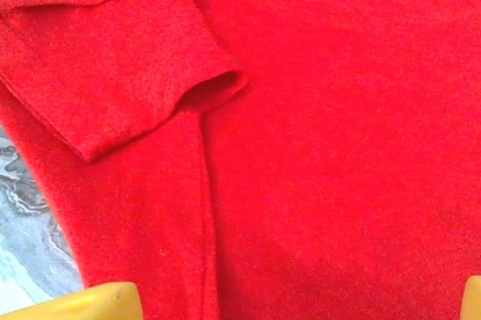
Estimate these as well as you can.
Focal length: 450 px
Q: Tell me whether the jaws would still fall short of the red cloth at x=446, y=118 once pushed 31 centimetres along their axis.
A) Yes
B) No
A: B
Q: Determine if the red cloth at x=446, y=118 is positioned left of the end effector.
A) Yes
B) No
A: B
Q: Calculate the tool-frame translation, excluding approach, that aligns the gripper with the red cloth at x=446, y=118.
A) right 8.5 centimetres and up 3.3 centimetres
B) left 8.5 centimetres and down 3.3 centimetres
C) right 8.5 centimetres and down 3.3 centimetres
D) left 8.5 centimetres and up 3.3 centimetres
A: C
